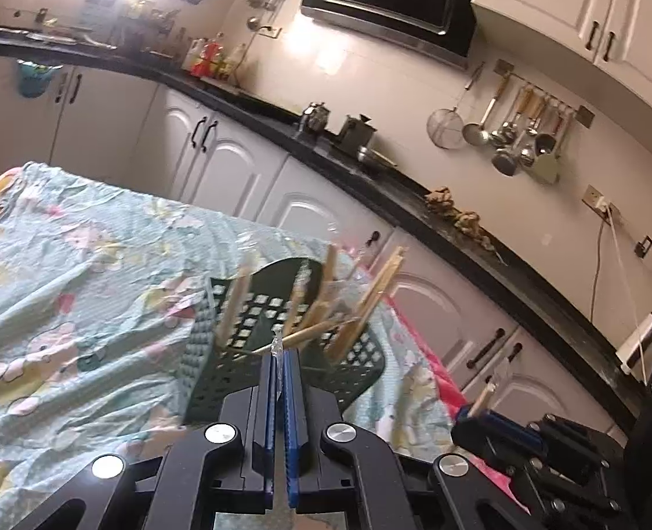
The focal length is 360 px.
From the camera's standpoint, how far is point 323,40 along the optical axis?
1.534 meters

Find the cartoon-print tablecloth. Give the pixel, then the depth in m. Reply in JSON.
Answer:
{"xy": [43, 328], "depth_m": 0.270}

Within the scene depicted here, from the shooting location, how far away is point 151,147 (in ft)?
4.532

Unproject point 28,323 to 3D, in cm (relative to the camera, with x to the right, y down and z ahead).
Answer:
(-29.3, 5.6, 26.1)

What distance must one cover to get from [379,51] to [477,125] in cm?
55.8

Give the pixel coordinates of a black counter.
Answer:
(391,183)

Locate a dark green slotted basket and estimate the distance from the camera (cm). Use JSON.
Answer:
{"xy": [228, 369], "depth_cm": 27.1}

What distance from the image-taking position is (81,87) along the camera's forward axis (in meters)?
1.037

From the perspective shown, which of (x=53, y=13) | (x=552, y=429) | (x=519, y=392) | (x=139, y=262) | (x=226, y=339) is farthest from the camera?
(x=53, y=13)

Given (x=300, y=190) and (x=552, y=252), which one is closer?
(x=300, y=190)

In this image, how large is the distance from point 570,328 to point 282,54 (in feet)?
5.812

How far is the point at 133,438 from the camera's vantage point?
237 mm

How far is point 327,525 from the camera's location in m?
0.270

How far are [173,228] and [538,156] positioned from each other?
3.960 feet

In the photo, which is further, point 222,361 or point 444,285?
point 444,285

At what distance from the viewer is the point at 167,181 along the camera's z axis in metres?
1.349

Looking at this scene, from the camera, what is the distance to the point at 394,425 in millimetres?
427

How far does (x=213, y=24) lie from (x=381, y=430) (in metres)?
2.266

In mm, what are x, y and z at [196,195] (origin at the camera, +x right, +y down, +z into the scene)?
(-479, -263, 1263)

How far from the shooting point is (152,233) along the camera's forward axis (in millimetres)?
522
